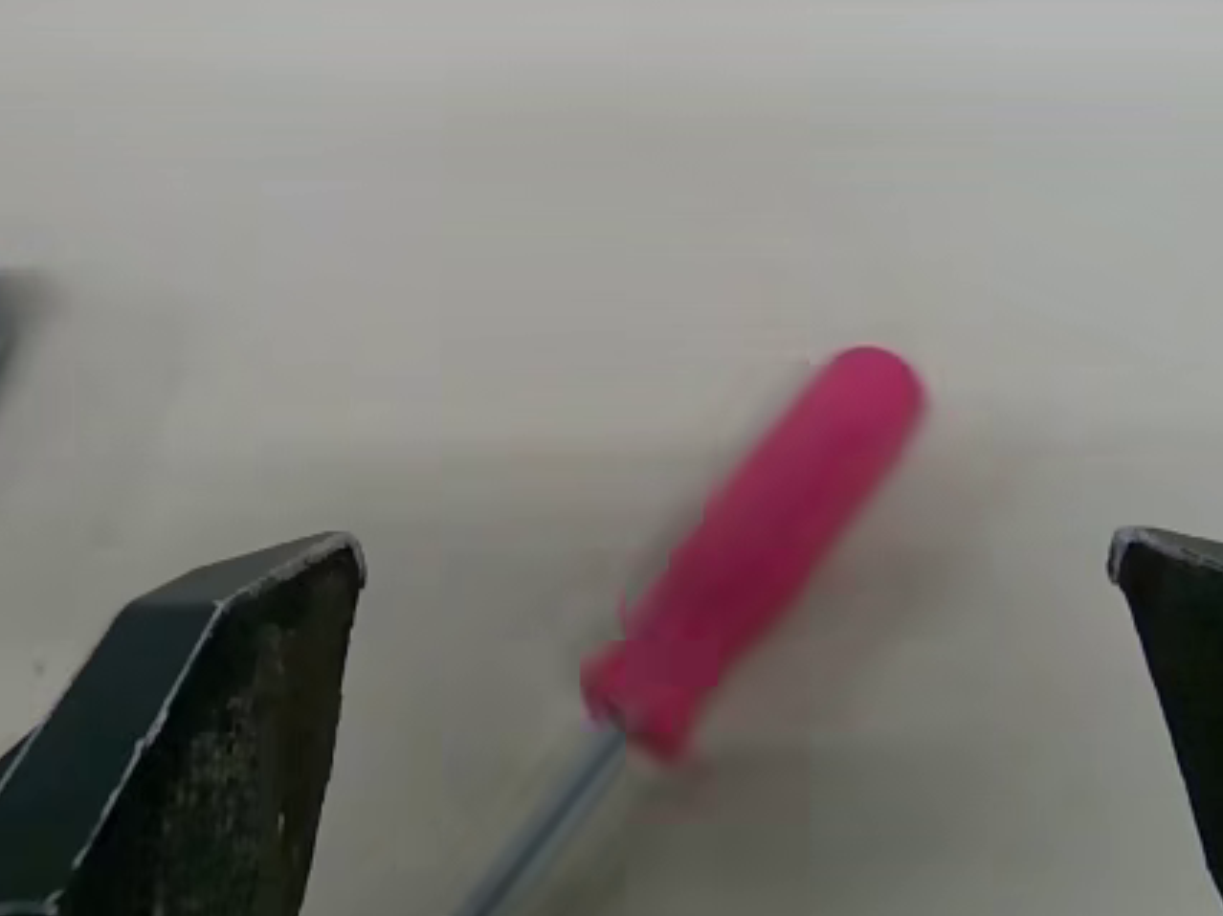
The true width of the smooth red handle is 2.0 centimetres.
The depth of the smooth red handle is 18.5 centimetres.
